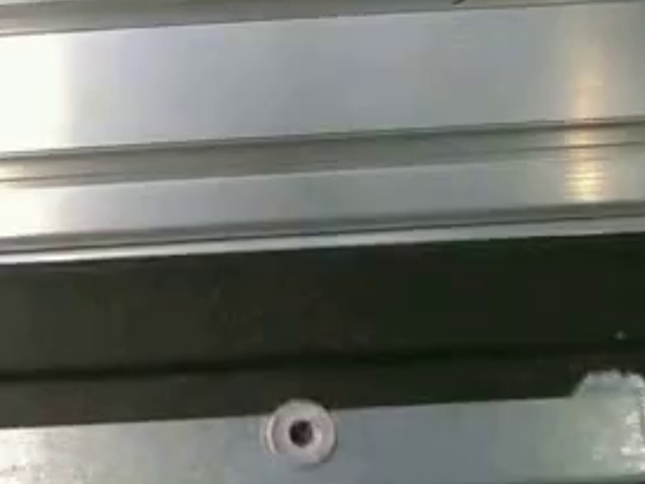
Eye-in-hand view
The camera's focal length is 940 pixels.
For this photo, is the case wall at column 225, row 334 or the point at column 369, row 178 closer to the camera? case wall at column 225, row 334
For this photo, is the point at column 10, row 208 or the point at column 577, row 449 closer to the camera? point at column 577, row 449
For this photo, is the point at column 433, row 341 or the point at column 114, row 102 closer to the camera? point at column 433, row 341
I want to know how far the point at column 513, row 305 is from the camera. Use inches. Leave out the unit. 2.8
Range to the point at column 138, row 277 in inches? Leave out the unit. 2.7
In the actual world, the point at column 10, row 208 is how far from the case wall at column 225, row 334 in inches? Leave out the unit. 7.4
